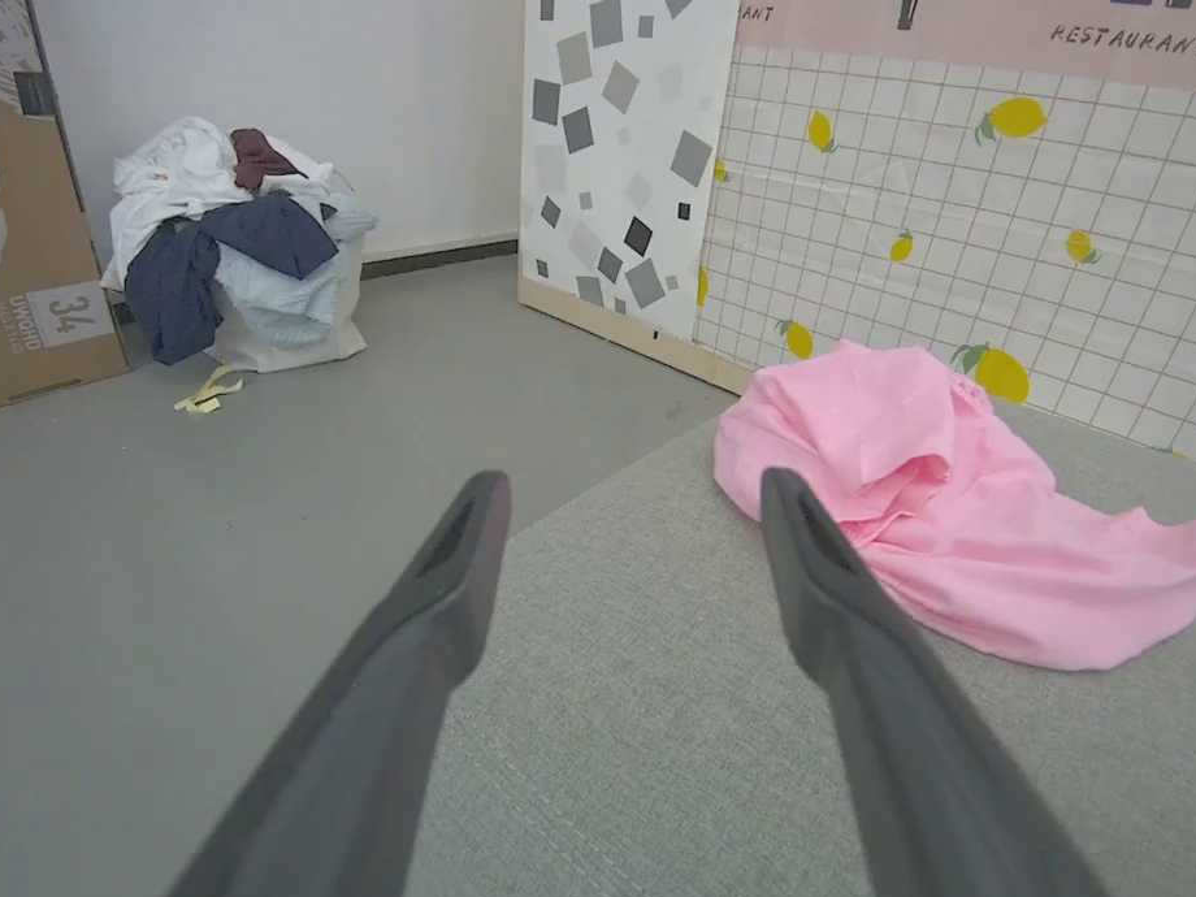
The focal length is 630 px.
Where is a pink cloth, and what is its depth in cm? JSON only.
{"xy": [1053, 583], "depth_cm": 28.7}
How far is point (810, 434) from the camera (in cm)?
33.6
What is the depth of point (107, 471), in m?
1.022
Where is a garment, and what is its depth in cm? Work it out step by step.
Pixel: (261, 225)
Edge pixels: (136, 318), (298, 205)
Span in the image = √((298 - 136)² + (318 - 205)²) = 198 px
Physical span ≈ 36.5 cm
Depth = focal length × physical span / span in the image = 630 × 36.5 / 198 = 116.1 cm
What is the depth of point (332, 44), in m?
1.461
